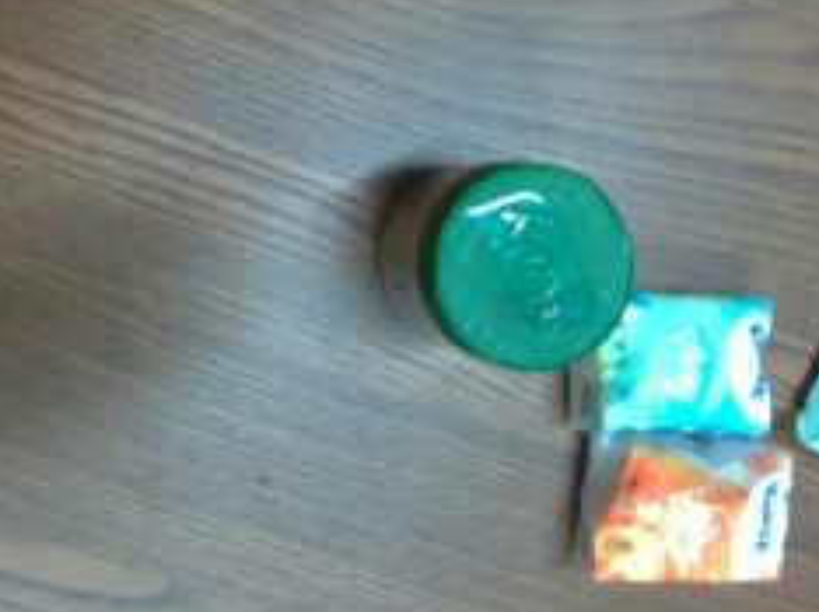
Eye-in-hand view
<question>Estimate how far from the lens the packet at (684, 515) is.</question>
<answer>0.410 meters</answer>
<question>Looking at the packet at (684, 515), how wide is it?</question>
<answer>0.052 meters</answer>
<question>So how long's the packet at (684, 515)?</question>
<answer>0.073 meters</answer>
